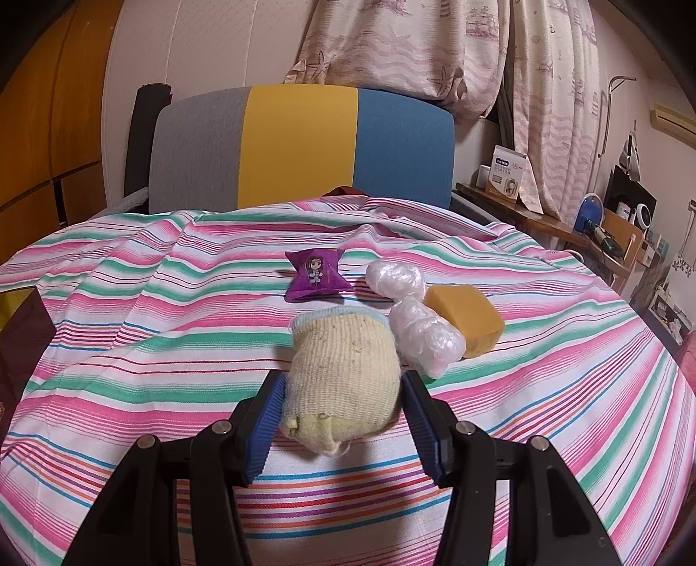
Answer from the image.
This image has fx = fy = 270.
| the purple bag near (316, 274) z-depth (cm) | 22.0 |
| the surface at (497, 241) z distance from camera (cm) | 58.2 |
| more distant of the cream sock near (344, 375) / the yellow sponge near (468, 316) | yellow sponge |
| depth offset the surface at (476, 299) relative to the surface at (177, 388) (cm) | 7.0 |
| viewer distance to the surface at (369, 189) (cm) | 82.1 |
| the surface at (492, 222) camera range (cm) | 65.1 |
| the surface at (497, 241) ↔ the surface at (414, 79) distance (cm) | 69.6 |
